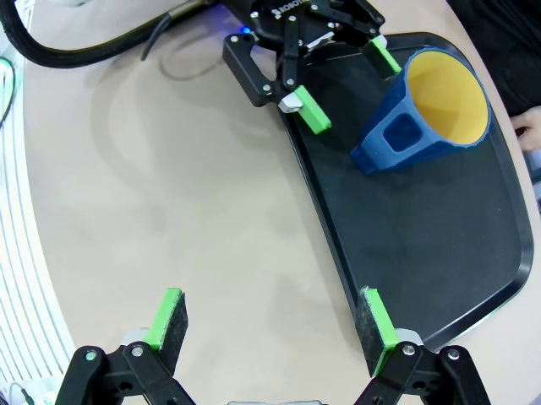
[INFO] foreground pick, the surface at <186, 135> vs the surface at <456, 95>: surface at <456, 95>
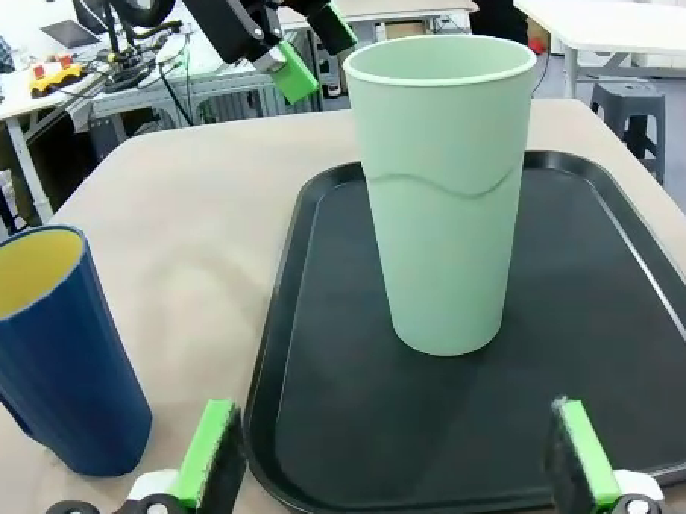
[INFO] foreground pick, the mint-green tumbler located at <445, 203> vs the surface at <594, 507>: surface at <594, 507>
